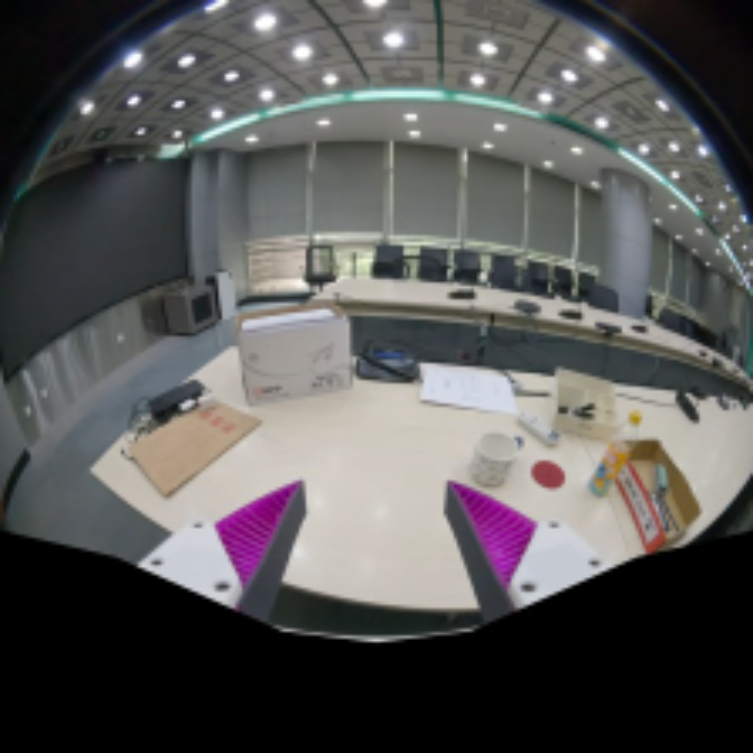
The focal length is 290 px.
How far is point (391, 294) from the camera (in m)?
2.194
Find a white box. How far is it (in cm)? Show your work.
Position in the image: (294, 351)
Opposite edges: (240, 361), (347, 348)
Size in pixels = √((347 - 240)² + (361 - 348)²) = 108 px
Physical size ≈ 30.2 cm
Distance = focal length · physical size / size in pixels = 290 · 30.2 / 108 = 81.1 cm
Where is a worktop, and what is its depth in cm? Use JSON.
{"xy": [371, 455], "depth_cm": 64.4}
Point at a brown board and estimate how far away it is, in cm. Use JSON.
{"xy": [189, 442], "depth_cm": 63.0}
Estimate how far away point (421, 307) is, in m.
1.988
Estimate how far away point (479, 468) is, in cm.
54.9
